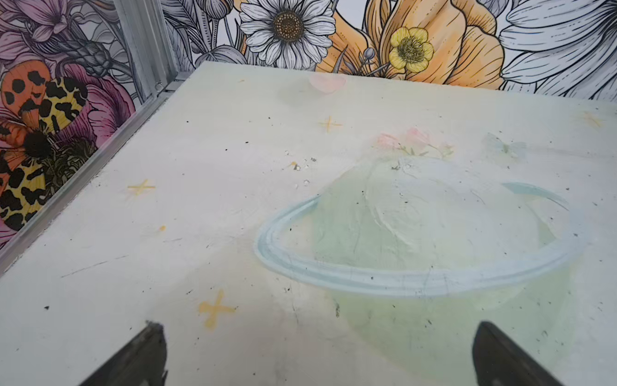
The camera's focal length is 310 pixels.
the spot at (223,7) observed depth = 404 millimeters
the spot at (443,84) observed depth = 426 millimeters
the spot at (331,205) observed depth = 270 millimeters
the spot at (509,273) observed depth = 227 millimeters
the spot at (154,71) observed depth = 445 millimeters
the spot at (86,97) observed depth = 360 millimeters
